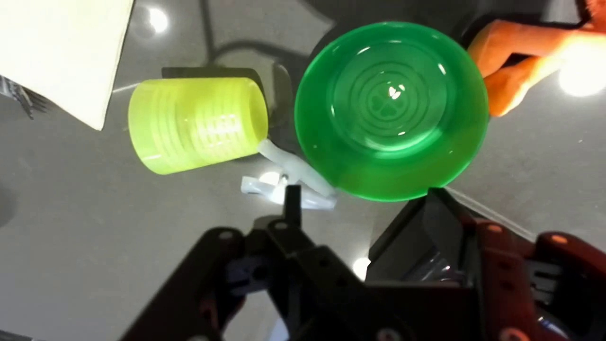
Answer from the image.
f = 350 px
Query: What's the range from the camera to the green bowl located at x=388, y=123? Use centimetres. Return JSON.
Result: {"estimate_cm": 27.0}
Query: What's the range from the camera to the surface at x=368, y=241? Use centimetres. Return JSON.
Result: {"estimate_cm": 33.7}
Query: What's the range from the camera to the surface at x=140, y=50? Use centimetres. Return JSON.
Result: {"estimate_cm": 30.6}
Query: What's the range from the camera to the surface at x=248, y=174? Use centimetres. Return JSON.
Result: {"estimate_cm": 33.9}
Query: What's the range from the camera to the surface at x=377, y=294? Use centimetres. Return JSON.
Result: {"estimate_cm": 9.0}
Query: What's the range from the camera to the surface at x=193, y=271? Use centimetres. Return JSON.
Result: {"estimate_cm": 9.7}
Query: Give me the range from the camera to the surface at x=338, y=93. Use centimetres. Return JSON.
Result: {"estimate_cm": 26.7}
